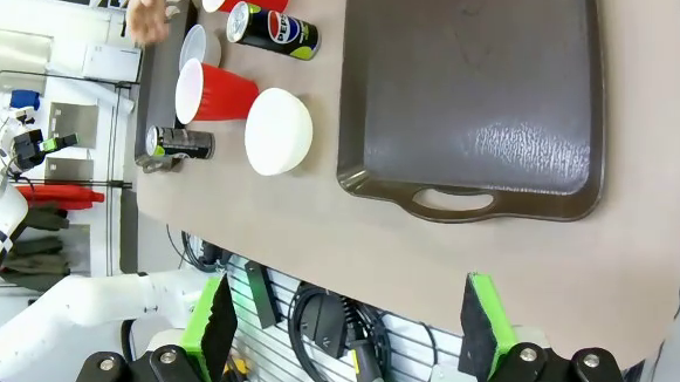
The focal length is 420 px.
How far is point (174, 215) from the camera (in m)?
0.881
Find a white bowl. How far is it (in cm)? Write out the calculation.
Pixel: (279, 136)
Opposite edges: (278, 89), (278, 174)
Size in the image = 174 - 89 = 85 px
Physical size ~ 10.7 cm
Distance from the camera = focal length * physical size / size in the image = 420 * 10.7 / 85 = 52.9 cm
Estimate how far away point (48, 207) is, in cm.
316.8
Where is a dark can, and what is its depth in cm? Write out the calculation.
Pixel: (255, 26)
Opposite edges: (268, 49), (279, 13)
Size in the image = sqrt((279 - 268)**2 + (49 - 13)**2) = 38 px
Physical size ~ 4.7 cm
Distance from the camera = focal length * physical size / size in the image = 420 * 4.7 / 38 = 51.9 cm
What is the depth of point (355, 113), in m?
0.479
